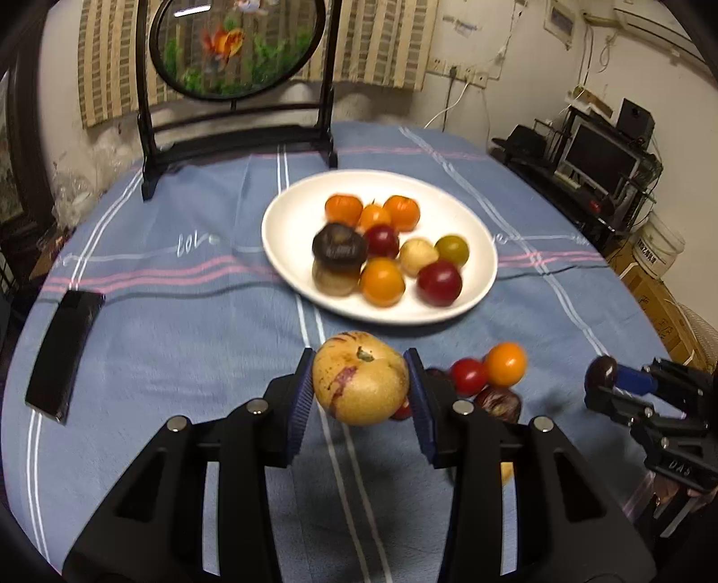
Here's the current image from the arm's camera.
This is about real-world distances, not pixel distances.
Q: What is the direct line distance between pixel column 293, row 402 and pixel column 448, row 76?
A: 136.8 centimetres.
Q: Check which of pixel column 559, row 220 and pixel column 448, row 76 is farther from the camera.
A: Pixel column 448, row 76.
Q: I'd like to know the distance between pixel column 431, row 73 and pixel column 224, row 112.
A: 100.0 centimetres.
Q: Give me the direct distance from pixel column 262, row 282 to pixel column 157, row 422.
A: 15.3 centimetres.
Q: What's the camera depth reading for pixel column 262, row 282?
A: 23.7 centimetres.
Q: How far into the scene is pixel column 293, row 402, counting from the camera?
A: 8.1 centimetres.
